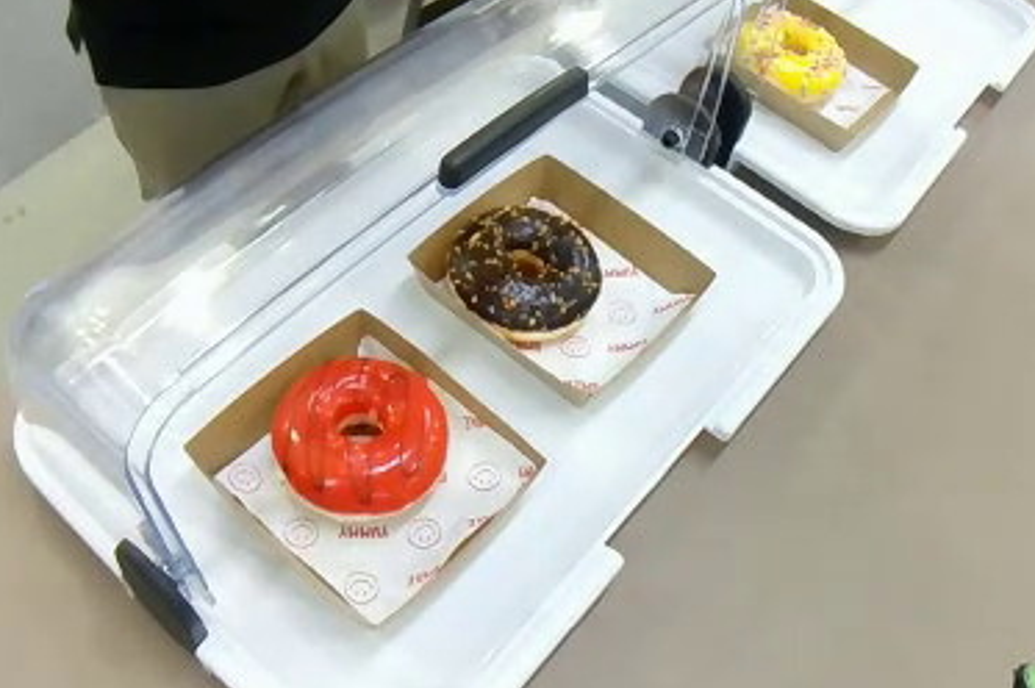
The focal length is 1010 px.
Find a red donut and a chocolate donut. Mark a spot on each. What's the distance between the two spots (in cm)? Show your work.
Red donut: at (359, 434), depth ≈ 51.3 cm
Chocolate donut: at (525, 273), depth ≈ 59.3 cm
Gap across the image ≈ 12.3 cm
Depth gap = 59.3 − 51.3 = 8.0 cm
Total distance = √(gap across the image² + depth gap²) = √(12.3² + 8.0²) = 14.7 cm
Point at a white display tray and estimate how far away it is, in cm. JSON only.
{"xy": [328, 681], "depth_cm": 45.9}
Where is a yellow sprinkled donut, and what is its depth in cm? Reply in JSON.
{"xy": [792, 51], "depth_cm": 77.3}
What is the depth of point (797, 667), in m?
0.533
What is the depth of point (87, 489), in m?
0.462
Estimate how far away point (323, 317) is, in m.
0.549
